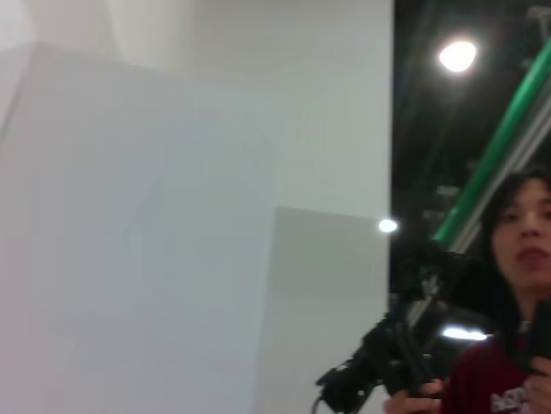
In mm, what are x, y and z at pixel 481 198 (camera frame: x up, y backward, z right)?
(50, -4048, 1288)

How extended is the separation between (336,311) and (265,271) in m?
1.02

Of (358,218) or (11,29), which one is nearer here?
(11,29)

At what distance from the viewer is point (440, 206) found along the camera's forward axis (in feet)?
16.93

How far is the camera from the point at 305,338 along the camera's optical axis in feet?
5.95

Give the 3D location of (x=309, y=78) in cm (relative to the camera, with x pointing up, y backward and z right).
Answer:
(44.7, -226.6, 11.9)

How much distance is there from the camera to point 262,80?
2.25m

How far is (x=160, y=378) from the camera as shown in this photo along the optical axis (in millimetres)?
785

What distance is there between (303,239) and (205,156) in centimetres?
105.5

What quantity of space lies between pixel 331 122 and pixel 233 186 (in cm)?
130.3

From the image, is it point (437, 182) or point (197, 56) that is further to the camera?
point (437, 182)

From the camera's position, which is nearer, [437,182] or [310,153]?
[310,153]

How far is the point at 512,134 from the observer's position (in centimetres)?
361.5

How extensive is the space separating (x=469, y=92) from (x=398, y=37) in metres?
0.64

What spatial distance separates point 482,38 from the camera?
3.78 meters

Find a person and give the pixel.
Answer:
[524, 316]

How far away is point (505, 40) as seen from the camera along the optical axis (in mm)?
3772

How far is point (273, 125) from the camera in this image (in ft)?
3.23
